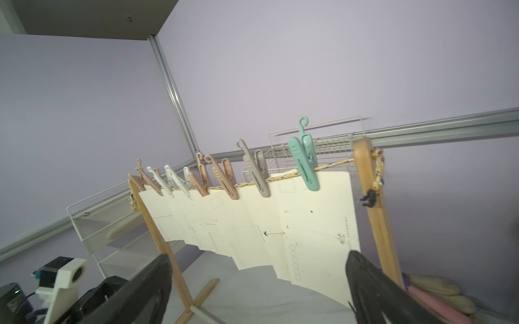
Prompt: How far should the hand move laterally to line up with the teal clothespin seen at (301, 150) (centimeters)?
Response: That's 4.5 centimeters to the right.

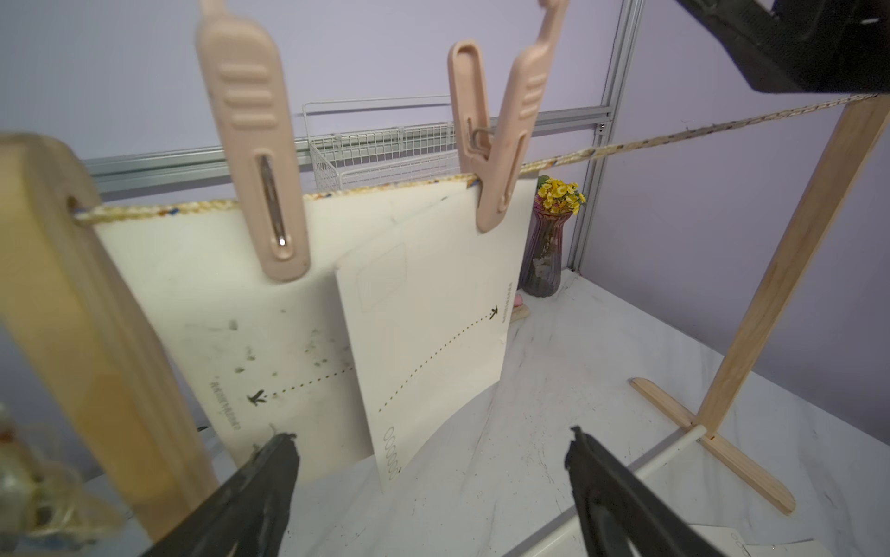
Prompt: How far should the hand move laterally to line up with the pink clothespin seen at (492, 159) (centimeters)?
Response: That's 1.8 centimeters to the right.

